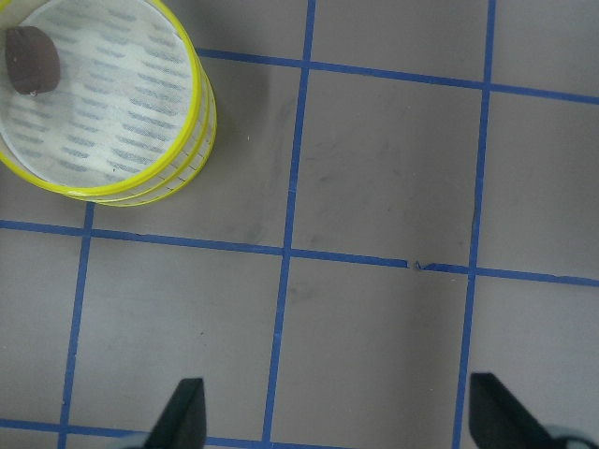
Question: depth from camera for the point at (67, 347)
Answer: Approximately 519 mm

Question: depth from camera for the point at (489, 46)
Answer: Approximately 560 mm

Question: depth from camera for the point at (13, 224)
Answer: Approximately 520 mm

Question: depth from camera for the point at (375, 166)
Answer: Approximately 547 mm

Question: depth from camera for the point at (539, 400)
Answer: Approximately 550 mm

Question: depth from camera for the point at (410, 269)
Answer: Approximately 546 mm

